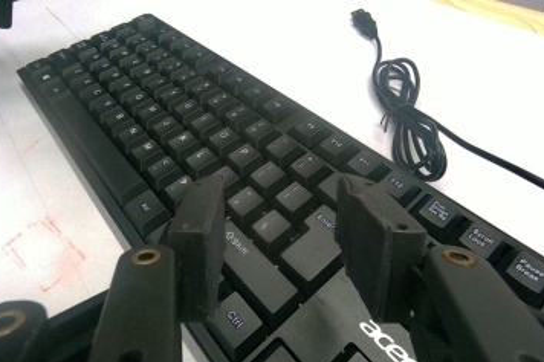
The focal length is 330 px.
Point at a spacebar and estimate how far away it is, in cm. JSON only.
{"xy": [123, 181], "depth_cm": 17.7}
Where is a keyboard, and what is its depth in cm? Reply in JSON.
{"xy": [165, 118], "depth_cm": 20.7}
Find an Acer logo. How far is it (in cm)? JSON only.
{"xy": [384, 339], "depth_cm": 12.1}
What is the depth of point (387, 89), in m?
0.23
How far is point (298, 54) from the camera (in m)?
0.28
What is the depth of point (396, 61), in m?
0.25
